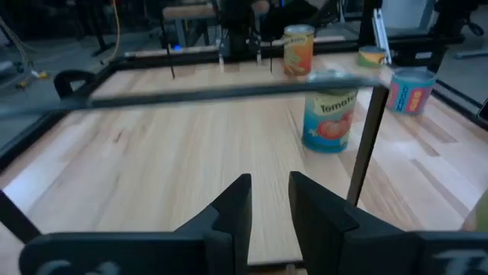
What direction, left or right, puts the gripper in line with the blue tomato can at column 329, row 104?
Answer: right
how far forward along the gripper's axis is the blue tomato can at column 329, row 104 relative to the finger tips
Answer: approximately 20.3 centimeters
